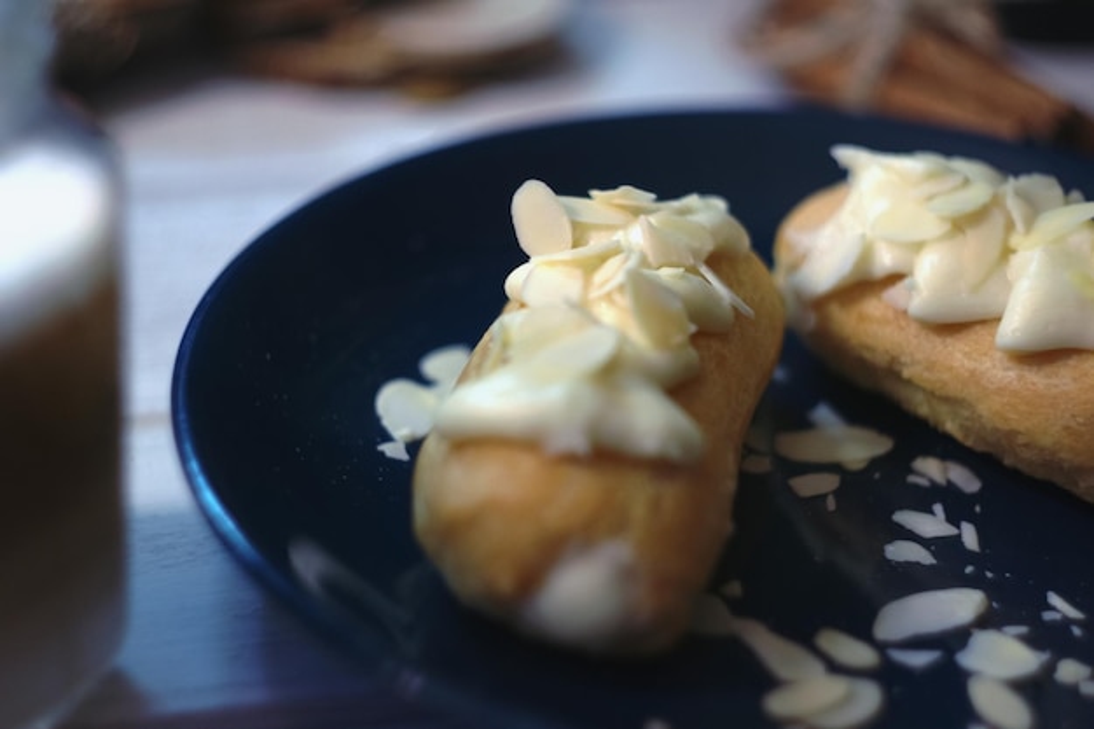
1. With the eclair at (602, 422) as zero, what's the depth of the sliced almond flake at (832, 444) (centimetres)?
5.4
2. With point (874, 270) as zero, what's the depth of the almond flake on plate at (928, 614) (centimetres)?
-3.8
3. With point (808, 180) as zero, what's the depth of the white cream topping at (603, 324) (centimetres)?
-9.7
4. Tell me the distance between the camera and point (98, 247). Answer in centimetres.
20.8
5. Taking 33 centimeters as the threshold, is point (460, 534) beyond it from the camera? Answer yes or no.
No
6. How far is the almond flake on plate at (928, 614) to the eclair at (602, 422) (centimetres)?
5.6
